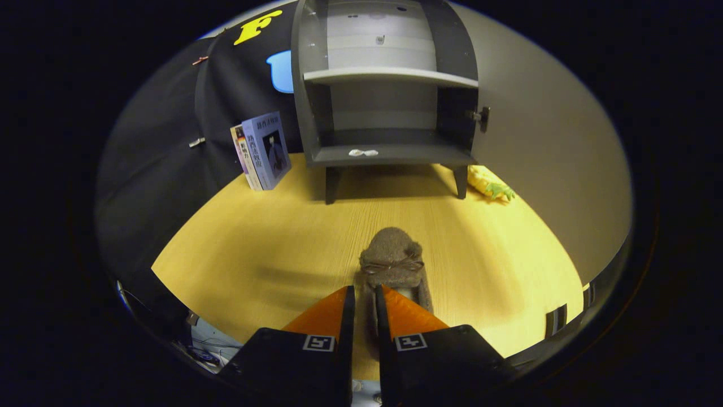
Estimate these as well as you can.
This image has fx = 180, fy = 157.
Is the yellow wood-grain counter at (x=254, y=249) further back in the scene than the pale grey shelf at (x=390, y=76)? Answer: Yep.
What's the distance from my viewpoint to the point at (x=337, y=324)? Answer in a sentence. Answer: The image puts the point at (x=337, y=324) at a depth of 0.084 meters.
How far is it from the small dark knob at (x=481, y=117) over to the yellow wood-grain counter at (x=254, y=249)? Answer in a sentence. Answer: From the small dark knob at (x=481, y=117) to the yellow wood-grain counter at (x=254, y=249) it is 0.516 meters.
Compare the point at (x=336, y=220) with the point at (x=469, y=333): which one is closer to the camera? Answer in a sentence. Answer: In the depth comparison of the point at (x=336, y=220) and the point at (x=469, y=333), the closer one is the point at (x=469, y=333).
Depth-wise, the point at (x=466, y=211) or the small dark knob at (x=481, y=117): which comes first? Answer in a sentence. Answer: Depth-wise, of the point at (x=466, y=211) and the small dark knob at (x=481, y=117), the nearer is the small dark knob at (x=481, y=117).
